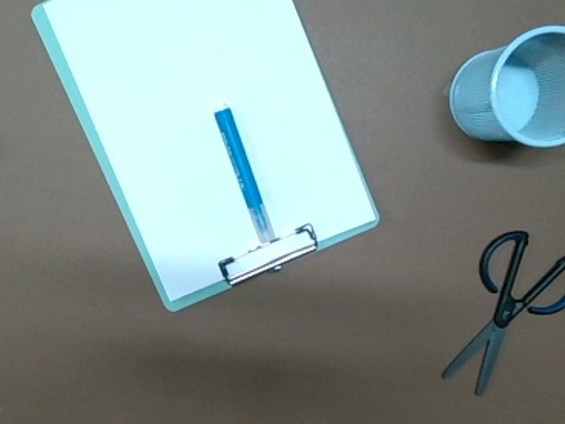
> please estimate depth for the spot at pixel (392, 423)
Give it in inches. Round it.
It's roughly 23 inches from the lens.
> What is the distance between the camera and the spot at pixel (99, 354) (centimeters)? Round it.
Around 56 centimeters.
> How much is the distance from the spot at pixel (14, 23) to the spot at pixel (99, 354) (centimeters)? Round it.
I'd say 32 centimeters.
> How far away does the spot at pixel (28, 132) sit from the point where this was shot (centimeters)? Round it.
54 centimeters or so.
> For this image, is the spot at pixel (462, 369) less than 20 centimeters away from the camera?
no
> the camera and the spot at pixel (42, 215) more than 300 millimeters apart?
yes
